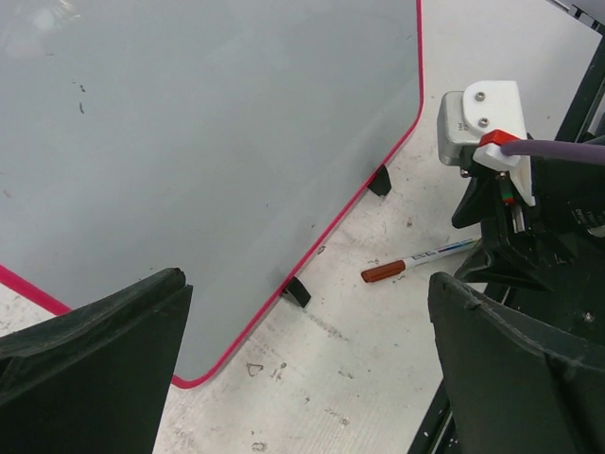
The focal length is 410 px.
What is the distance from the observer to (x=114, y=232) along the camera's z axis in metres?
0.208

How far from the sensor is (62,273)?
19.5cm

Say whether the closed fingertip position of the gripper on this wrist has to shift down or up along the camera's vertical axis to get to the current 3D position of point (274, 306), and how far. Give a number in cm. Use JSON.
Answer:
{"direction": "down", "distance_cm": 5.2}

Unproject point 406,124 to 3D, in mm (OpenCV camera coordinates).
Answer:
(106, -104, 413)

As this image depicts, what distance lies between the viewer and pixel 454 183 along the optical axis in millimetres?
436

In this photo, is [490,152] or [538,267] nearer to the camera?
[490,152]

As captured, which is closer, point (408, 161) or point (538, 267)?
point (538, 267)

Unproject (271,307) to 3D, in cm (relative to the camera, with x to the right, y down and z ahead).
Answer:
(-2.7, 7.1, 36.2)

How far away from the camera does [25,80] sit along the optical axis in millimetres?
156

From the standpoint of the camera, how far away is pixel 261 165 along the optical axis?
0.890 ft

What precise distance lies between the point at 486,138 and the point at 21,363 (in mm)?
227

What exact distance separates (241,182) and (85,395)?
187 mm

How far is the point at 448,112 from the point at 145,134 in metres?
0.167

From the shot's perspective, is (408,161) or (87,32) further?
(408,161)

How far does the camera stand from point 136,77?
18.6cm

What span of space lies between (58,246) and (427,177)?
0.352 m

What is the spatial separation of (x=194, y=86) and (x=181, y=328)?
126mm

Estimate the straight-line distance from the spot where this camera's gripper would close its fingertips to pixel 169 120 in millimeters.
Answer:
115

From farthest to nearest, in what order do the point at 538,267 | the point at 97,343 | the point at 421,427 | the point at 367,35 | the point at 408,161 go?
the point at 408,161 > the point at 421,427 > the point at 367,35 > the point at 538,267 > the point at 97,343

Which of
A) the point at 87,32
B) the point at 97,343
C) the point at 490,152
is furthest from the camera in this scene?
the point at 490,152

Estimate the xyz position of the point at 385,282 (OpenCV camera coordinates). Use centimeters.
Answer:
(7.9, 5.3, 38.6)

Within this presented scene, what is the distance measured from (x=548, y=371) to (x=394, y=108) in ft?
1.136

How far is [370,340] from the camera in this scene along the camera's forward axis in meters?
0.365

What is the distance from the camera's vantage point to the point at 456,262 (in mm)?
404

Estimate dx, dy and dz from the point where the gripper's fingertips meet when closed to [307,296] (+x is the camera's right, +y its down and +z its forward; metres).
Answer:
(0.003, 0.041, 0.203)

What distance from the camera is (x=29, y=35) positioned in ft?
0.498

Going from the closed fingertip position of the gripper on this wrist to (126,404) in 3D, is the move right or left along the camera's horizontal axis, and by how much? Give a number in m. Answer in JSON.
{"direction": "left", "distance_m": 0.047}
